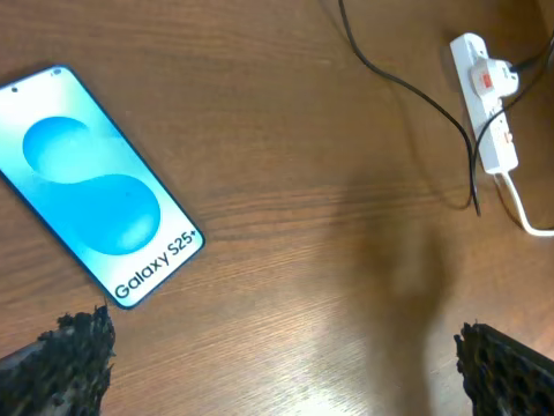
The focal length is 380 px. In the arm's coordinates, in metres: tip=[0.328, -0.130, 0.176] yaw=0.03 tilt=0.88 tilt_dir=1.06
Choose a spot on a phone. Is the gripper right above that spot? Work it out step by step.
Phone: at (36, 123)
Going straight down, the gripper lands at: (140, 320)
Gap right in the image: about -0.078 m
Gap up in the image: about 0.122 m
Image right, in the arm's axes = (cos(yaw), sin(yaw)) = (cos(0.03), sin(0.03)) = (1.000, 0.030)
Image up, in the arm's axes = (-sin(yaw), cos(yaw)) = (-0.030, 1.000)
Move = gap right * image right + gap up * image up = -0.078 * (1.000, 0.030) + 0.122 * (-0.030, 1.000) = (-0.082, 0.120) m
Target = tip + move = (0.328, -0.130) + (-0.082, 0.120) = (0.246, -0.010) m
Length of the move = sqrt((-0.082)^2 + 0.120^2) = 0.145 m
Lined up (within 0.02 m)? 0.145 >= 0.02, so no
